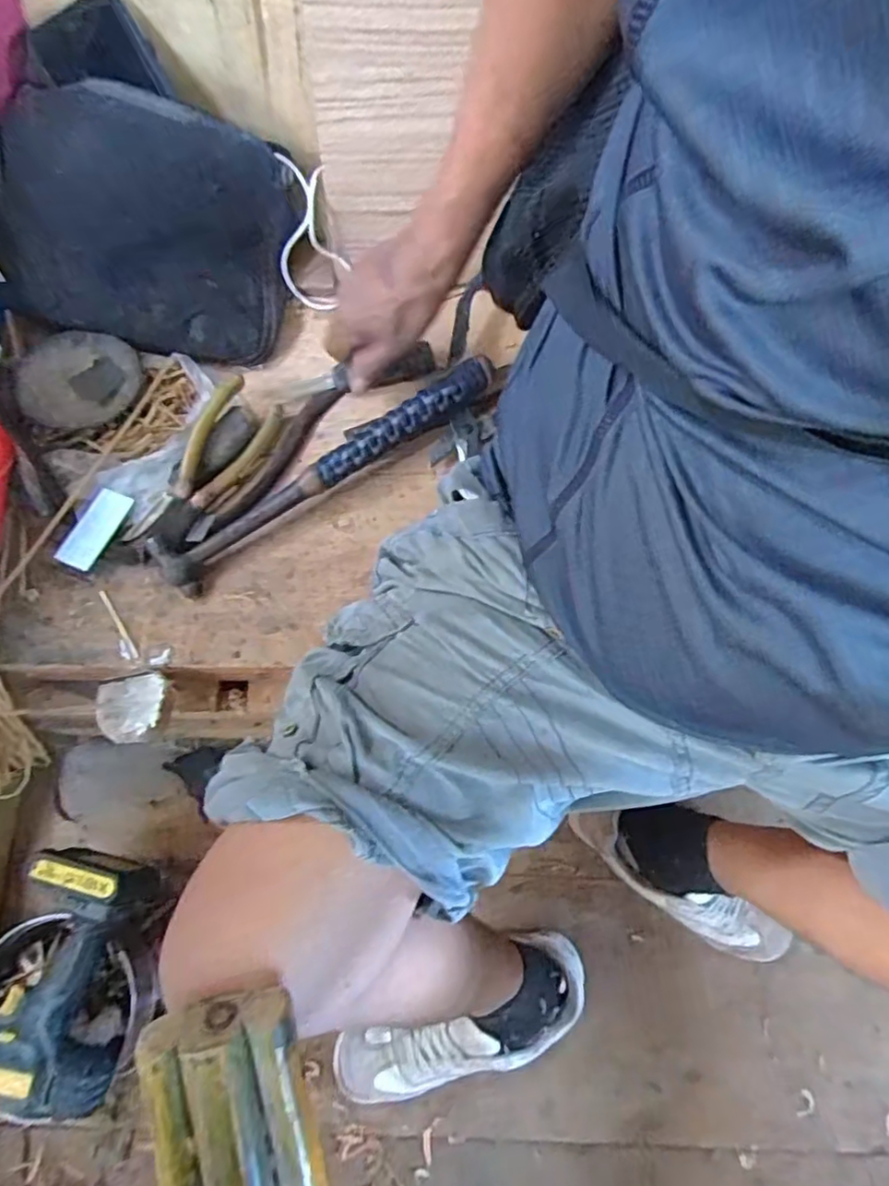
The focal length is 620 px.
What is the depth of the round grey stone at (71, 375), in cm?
51.7
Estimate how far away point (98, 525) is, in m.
0.486
